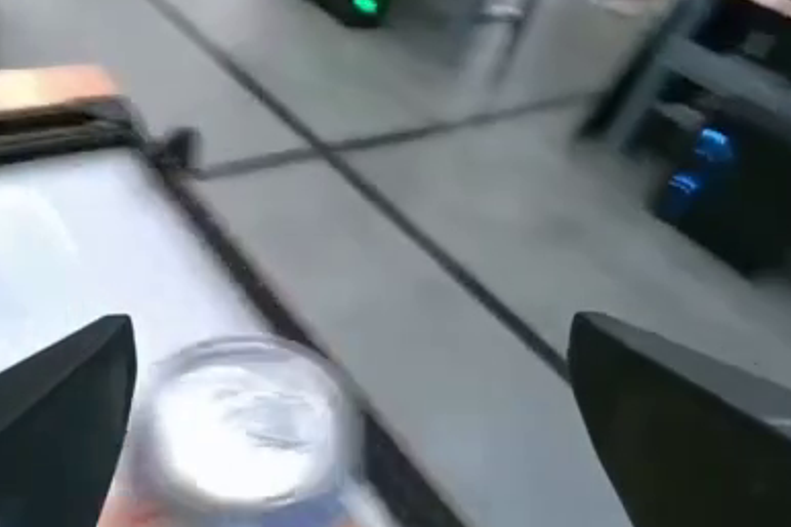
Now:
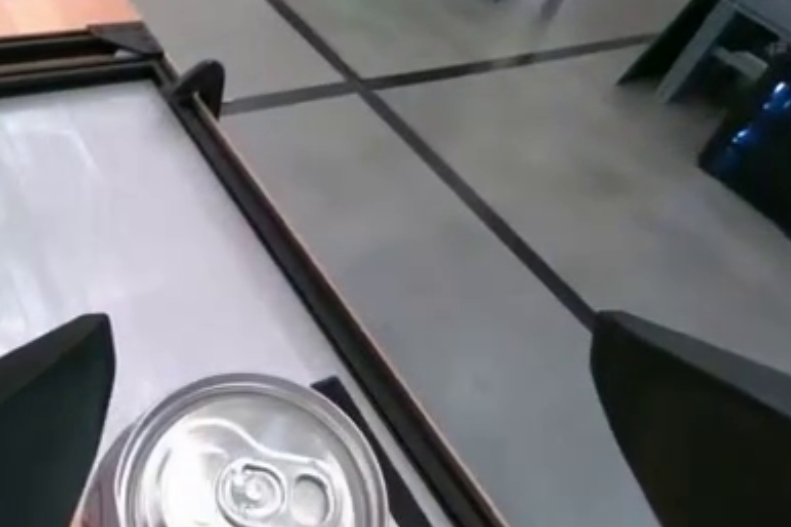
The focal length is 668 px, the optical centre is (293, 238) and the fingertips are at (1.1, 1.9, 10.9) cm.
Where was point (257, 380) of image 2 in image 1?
[258, 341]
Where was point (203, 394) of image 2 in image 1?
[215, 352]
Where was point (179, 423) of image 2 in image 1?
[196, 375]
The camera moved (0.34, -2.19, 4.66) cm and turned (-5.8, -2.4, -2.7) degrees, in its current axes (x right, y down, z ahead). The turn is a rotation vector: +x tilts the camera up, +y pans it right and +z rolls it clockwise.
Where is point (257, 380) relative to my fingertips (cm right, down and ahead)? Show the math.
Match in image 1: (258, 341)
Lens distortion: small
Corrected for the turn = (258, 341) rotated by (5.8, 2.4, 2.7) degrees = (283, 271)
Disparity in y = 271 − 380 = -109 px
Pixels from centre = 271 − 238 = 33 px
Depth = (focal length × move down − pixels from centre × move ahead) ÷ disparity = (668 × (-2.19) − 33 × 4.66) ÷ (-109) = (-1462.92 − 153.78) ÷ (-109) = -1616.7 ÷ (-109) = 14.8 cm
Right of the camera = (x − centre x) × depth ÷ focal length = (257 − 293) × 14.8 ÷ 668 = -0.8 cm
Down from the camera = (y − centre y) × depth ÷ focal length = (380 − 238) × 14.8 ÷ 668 = 3.1 cm
From the fingertips = (right, down, depth) − fingertips = (-0.8, 3.1, 14.8) − (1.1, 1.9, 10.9) = (-1.9, 1.2, 3.9) cm
Is that point where the fingertips would close? no
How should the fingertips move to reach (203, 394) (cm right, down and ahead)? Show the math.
Match in image 1: (215, 352)
Lens distortion: small
Corrected for the turn = (215, 352) rotated by (5.8, 2.4, 2.7) degrees = (240, 280)
Disparity in y = 280 − 394 = -114 px
Pixels from centre = 280 − 238 = 42 px
Depth = (focal length × move down − pixels from centre × move ahead) ÷ disparity = (668 × (-2.19) − 42 × 4.66) ÷ (-114) = (-1462.92 − 195.72) ÷ (-114) = -1658.64 ÷ (-114) = 14.5 cm
Right of the camera = (x − centre x) × depth ÷ focal length = (203 − 293) × 14.5 ÷ 668 = -2.0 cm
Down from the camera = (y − centre y) × depth ÷ focal length = (394 − 238) × 14.5 ÷ 668 = 3.4 cm
From the fingertips = (right, down, depth) − fingertips = (-2.0, 3.4, 14.5) − (1.1, 1.9, 10.9) = (-3.1, 1.5, 3.6) cm
Is that point where the fingertips would close? no
